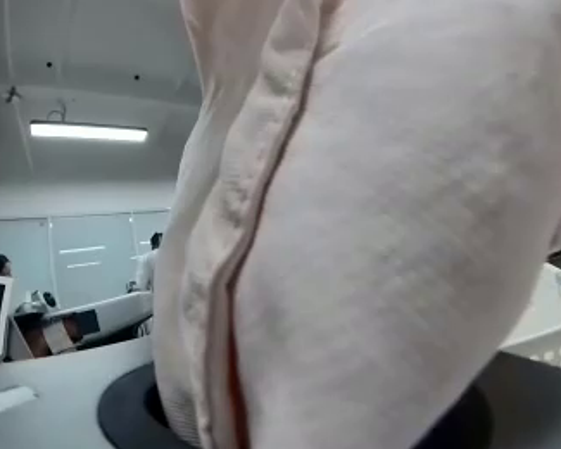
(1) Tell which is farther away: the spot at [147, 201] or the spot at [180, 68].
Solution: the spot at [147, 201]
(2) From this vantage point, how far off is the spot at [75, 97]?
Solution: 2.29 m
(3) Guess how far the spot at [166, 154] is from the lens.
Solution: 3.70 m
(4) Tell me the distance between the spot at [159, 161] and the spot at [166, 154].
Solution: 0.16 m
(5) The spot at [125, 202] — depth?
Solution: 3.22 m
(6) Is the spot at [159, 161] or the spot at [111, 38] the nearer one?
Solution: the spot at [111, 38]
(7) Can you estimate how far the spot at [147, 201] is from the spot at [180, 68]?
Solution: 1.82 m
